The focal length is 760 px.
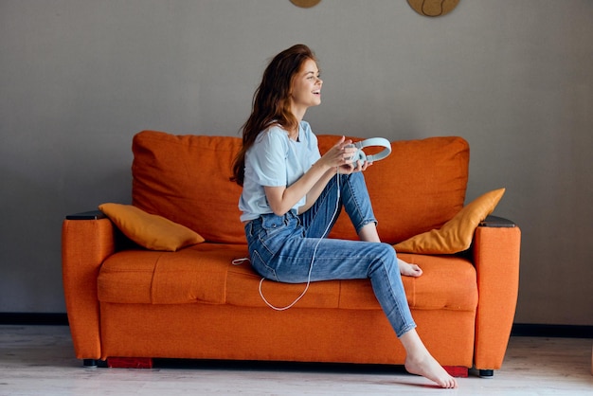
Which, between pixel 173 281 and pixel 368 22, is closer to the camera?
pixel 173 281

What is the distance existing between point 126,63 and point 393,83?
1336mm

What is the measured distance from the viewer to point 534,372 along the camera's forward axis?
2.93 metres

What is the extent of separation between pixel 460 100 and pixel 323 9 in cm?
82

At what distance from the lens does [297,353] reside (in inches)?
109

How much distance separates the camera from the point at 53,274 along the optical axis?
382 cm

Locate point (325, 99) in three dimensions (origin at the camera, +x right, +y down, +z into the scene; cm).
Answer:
(14, -49, 376)

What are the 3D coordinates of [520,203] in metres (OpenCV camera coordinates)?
(1.10, 0.03, 3.70)

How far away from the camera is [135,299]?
2.75m

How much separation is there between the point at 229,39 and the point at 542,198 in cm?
173

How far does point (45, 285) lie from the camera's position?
3818 mm

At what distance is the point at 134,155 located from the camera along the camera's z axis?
3449 mm

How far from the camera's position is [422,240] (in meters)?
2.95

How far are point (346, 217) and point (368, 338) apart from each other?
0.74 m

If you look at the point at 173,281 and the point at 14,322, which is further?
the point at 14,322

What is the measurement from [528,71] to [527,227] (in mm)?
761

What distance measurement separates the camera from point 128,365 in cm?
287

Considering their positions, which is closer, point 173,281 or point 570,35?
point 173,281

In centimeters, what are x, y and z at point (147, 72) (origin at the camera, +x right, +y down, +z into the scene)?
(-75, -63, 379)

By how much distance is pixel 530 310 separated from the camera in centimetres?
370

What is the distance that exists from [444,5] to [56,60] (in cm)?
194
